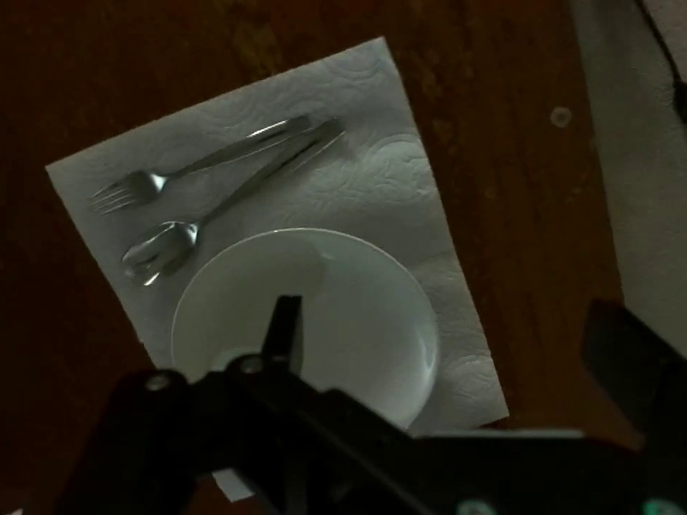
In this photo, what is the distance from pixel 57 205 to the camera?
0.416 metres

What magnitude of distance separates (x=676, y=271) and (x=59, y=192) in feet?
4.358

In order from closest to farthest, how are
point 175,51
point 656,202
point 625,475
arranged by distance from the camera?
1. point 625,475
2. point 175,51
3. point 656,202

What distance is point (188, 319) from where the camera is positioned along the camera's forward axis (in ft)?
1.376

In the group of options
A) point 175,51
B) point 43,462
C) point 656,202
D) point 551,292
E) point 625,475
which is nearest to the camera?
point 625,475

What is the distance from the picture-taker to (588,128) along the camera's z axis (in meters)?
0.399

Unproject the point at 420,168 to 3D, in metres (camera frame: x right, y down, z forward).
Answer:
(0.058, -0.068, 0.398)

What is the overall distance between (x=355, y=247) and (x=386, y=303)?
0.181 feet

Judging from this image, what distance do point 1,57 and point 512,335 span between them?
453mm

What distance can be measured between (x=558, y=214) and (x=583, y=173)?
3.6 centimetres

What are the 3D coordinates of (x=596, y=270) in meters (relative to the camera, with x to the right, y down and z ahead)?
(0.209, 0.011, 0.435)

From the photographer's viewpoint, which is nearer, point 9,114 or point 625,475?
point 625,475

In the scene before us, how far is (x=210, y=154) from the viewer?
15.70 inches

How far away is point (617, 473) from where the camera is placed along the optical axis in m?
0.087

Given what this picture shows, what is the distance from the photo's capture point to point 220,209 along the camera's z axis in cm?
40.8

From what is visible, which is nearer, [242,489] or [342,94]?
[342,94]

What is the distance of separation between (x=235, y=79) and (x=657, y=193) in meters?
1.134

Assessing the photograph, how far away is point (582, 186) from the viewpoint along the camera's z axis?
1.353ft

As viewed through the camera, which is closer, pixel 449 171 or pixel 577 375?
pixel 449 171

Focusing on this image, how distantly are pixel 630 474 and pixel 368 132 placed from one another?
34.1cm

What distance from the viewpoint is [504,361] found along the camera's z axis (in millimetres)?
464

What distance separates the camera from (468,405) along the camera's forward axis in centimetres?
47.4

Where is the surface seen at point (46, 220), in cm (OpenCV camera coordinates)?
(-23.7, -3.0, 42.0)
